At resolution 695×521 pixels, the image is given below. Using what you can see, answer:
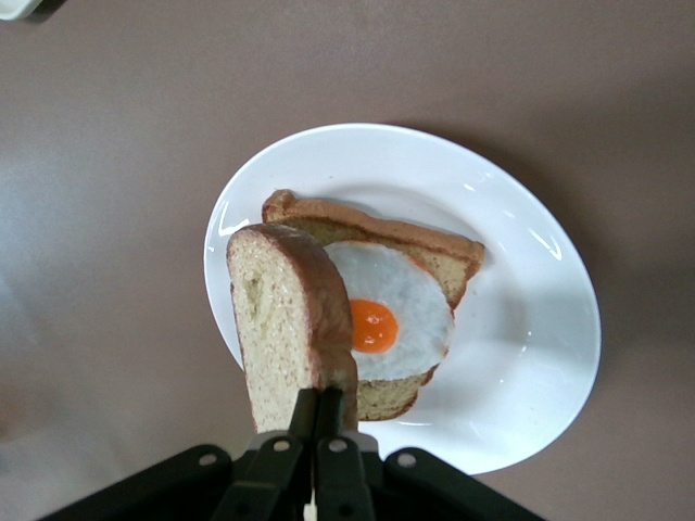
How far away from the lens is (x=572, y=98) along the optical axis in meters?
0.179

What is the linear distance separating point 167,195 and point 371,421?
206 mm

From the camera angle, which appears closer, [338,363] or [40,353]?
[338,363]

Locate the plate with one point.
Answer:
(533, 359)

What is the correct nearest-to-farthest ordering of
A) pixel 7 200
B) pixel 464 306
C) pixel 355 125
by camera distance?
1. pixel 355 125
2. pixel 464 306
3. pixel 7 200

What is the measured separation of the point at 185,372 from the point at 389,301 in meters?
0.265

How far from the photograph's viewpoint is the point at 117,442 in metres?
0.504

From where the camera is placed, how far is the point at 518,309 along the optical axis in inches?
8.35

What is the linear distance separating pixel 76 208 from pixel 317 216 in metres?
0.246

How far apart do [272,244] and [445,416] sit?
0.155 meters

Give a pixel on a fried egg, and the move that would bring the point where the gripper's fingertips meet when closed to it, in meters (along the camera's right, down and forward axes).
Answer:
[380, 316], offset (0.025, -0.035, 0.033)

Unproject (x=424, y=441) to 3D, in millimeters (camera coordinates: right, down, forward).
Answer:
(46, 110, 258)

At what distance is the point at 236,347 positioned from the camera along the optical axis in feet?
0.970

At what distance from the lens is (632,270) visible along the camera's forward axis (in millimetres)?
199

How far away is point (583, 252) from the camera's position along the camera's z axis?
8.04 inches

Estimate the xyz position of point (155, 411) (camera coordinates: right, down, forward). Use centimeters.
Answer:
(-20.3, 15.6, 43.5)

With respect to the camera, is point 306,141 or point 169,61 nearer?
point 306,141

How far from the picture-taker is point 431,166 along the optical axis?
0.602 ft

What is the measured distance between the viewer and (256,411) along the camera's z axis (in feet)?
0.695
